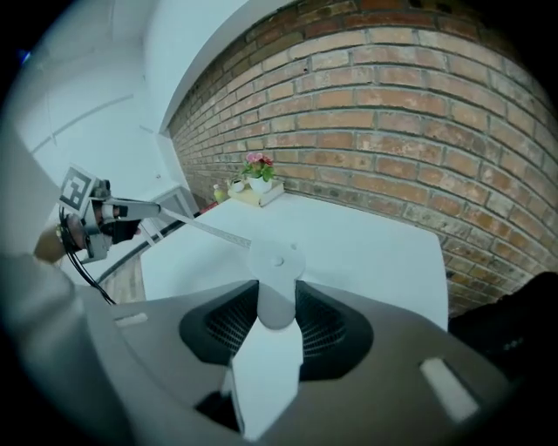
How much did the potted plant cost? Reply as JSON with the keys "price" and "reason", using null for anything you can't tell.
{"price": null, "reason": "The photo doesn't show what the plant cost."}
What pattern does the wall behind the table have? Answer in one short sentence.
It has rows of reddish-brown and tan bricks separated by mortar lines.
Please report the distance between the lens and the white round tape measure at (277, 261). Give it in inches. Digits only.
4.4
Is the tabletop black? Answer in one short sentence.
No, the tabletop is white.
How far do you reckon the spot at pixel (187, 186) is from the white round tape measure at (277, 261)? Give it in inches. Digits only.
85.6
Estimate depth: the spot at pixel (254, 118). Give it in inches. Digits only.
18.3
